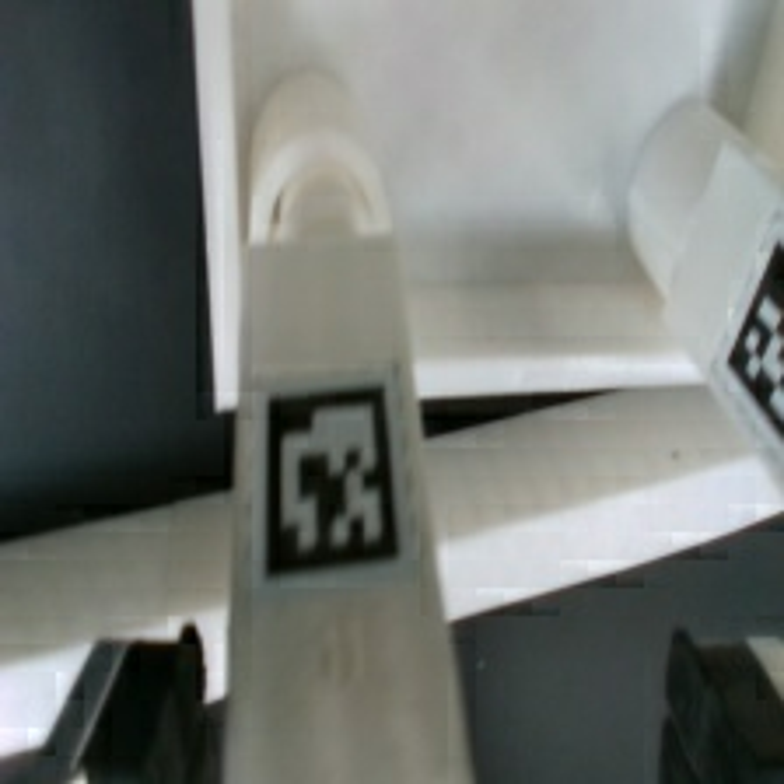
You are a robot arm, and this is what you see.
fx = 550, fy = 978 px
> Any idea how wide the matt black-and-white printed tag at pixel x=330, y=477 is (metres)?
0.019 m.
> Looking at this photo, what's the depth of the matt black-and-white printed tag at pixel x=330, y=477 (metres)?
0.088 m.
